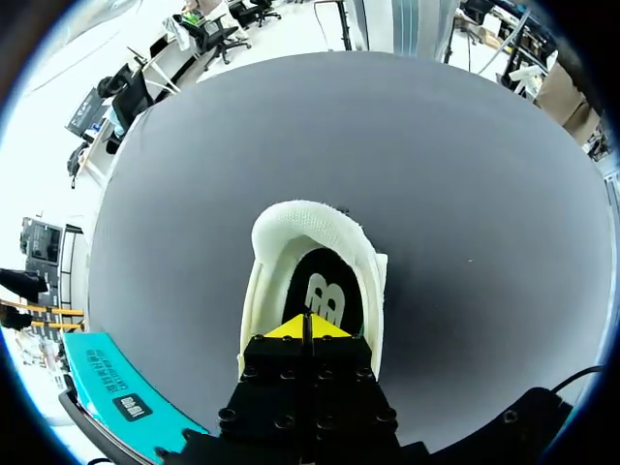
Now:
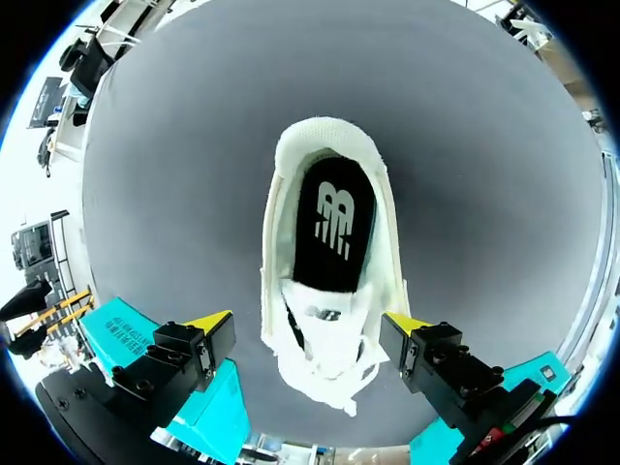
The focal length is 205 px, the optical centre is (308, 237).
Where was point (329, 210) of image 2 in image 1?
[318, 305]
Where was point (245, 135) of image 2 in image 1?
[248, 213]
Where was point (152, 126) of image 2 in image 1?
[168, 183]
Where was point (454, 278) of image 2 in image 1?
[457, 370]
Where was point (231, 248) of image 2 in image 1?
[220, 324]
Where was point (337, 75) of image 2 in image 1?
[342, 157]
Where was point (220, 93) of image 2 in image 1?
[231, 166]
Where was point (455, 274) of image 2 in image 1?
[459, 366]
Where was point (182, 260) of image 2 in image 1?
[173, 322]
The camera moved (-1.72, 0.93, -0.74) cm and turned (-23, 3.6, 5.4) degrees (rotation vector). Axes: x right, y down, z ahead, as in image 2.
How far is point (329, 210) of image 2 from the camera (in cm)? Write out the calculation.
Same point in image 1: (318, 305)
Lens distortion: small
Corrected for the turn = (318, 305) rotated by (23, -3.6, -5.4) degrees = (307, 220)
Shift in x = 307 − 329 = -22 px
Pixels from centre = 307 − 308 = -1 px
Depth = (focal length × move right − pixels from centre × move ahead) ÷ shift = (205 × (-1.72) − (-1) × (-0.74)) ÷ (-22) = (-352.6 − 0.74) ÷ (-22) = -353.34 ÷ (-22) = 16.1 cm
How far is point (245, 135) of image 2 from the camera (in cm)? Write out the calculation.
Same point in image 1: (248, 213)
Lens distortion: too large to triangulate
Estimated depth ≈ 19.4 cm
